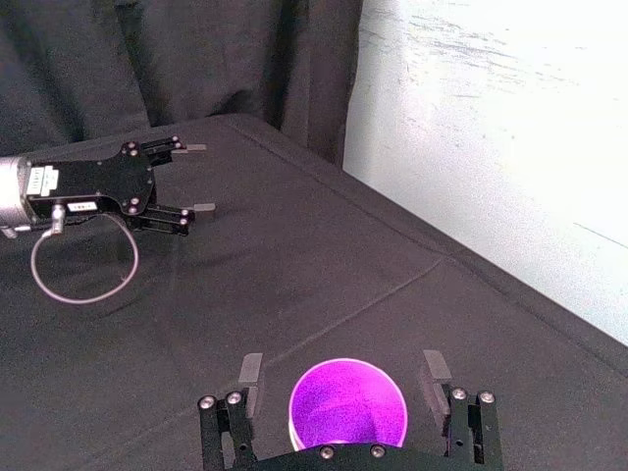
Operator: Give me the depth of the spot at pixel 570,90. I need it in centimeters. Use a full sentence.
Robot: The spot at pixel 570,90 is at a depth of 55.3 cm.
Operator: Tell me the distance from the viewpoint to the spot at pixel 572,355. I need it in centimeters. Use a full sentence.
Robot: The spot at pixel 572,355 has a depth from the camera of 35.0 cm.
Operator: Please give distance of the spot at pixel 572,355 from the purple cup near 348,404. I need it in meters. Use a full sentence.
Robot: distance from the spot at pixel 572,355 to the purple cup near 348,404 is roughly 0.238 m
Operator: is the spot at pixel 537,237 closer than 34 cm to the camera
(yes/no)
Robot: No.
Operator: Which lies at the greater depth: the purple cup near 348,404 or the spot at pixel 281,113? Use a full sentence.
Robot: For the purple cup near 348,404 versus the spot at pixel 281,113, the deeper object is the spot at pixel 281,113.
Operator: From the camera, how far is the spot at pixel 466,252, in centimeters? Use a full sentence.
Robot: In this image, the depth of the spot at pixel 466,252 is roughly 46.5 cm.
